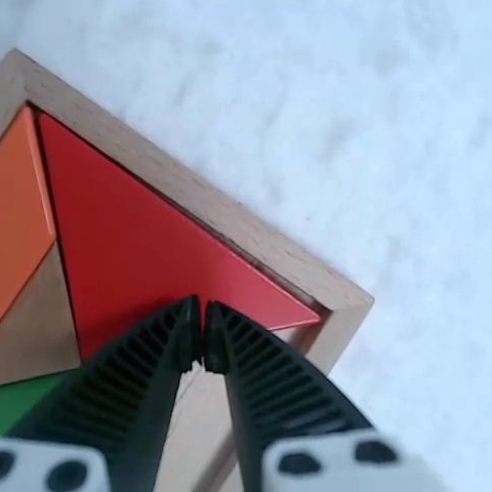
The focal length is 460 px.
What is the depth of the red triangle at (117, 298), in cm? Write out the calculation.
True size ~ 4.9 cm
Opposite edges: (80, 350), (182, 212)
Apparent size = sqrt((182 - 80)**2 + (350 - 212)**2) = 172 px
Distance = focal length * true size / apparent size = 460 * 4.9 / 172 = 13.1 cm
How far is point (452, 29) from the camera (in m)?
0.15
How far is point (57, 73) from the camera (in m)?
0.13
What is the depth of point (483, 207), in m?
0.15
